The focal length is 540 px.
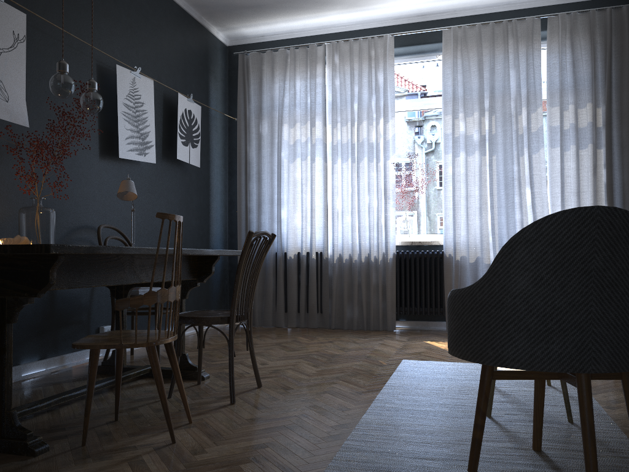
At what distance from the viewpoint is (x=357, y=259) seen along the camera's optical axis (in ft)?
17.0

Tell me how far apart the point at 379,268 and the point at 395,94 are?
1.81m

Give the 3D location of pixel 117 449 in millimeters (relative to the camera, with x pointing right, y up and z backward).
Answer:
(-700, -728, -1936)

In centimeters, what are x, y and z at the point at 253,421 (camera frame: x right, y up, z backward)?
(-25, -73, -226)

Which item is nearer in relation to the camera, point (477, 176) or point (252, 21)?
point (477, 176)

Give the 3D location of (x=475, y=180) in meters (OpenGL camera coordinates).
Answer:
(1.45, 0.58, -4.89)

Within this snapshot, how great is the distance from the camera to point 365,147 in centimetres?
519

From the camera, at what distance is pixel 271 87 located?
5456mm

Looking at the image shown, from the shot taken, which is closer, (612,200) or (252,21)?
(612,200)

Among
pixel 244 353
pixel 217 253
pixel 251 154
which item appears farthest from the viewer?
pixel 251 154

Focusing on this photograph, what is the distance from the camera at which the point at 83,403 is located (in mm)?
2564

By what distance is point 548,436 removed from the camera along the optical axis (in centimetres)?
204

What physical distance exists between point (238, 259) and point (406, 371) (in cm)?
270

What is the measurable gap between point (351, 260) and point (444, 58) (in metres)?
2.06

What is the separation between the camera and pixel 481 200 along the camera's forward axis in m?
4.83

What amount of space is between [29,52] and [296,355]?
8.30ft

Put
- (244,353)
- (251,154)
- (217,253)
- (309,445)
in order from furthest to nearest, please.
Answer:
(251,154), (244,353), (217,253), (309,445)

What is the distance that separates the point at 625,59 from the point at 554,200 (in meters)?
1.29

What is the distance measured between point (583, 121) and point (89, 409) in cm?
439

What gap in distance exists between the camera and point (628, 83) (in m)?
4.52

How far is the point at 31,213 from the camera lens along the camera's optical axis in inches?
112

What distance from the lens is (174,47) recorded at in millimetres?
4783

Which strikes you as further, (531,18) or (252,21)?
(252,21)
